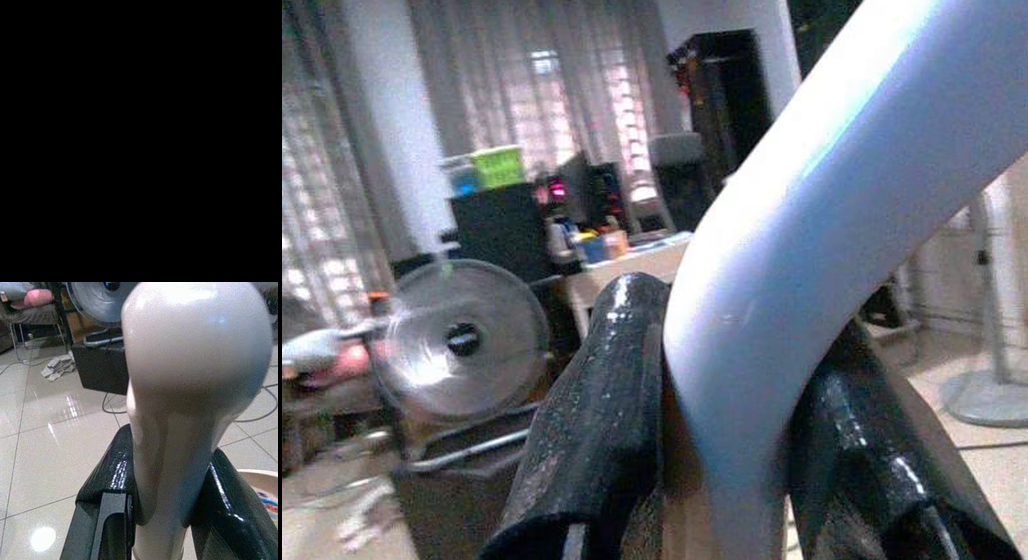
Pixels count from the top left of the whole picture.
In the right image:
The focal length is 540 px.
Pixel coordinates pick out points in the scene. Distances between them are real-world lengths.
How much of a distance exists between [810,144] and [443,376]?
1380 mm

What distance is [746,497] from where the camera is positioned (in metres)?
0.072

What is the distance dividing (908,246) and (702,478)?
0.129ft

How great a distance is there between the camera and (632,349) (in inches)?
2.65

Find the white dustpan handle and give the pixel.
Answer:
(847, 206)

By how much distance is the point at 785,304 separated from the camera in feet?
0.200

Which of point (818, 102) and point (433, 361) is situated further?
point (433, 361)

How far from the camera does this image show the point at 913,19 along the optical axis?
5.8cm

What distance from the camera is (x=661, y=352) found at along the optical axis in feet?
0.231

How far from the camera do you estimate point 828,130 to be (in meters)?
0.059

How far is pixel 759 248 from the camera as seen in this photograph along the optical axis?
61 millimetres

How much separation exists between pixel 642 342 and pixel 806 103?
0.035 metres

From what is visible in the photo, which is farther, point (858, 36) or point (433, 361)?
point (433, 361)

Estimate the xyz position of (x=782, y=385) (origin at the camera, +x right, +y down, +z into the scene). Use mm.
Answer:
(15, 13, 64)

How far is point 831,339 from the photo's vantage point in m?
0.062

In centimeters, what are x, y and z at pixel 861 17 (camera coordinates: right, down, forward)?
(2.4, -3.1, 6.2)

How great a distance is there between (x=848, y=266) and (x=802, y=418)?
20 mm
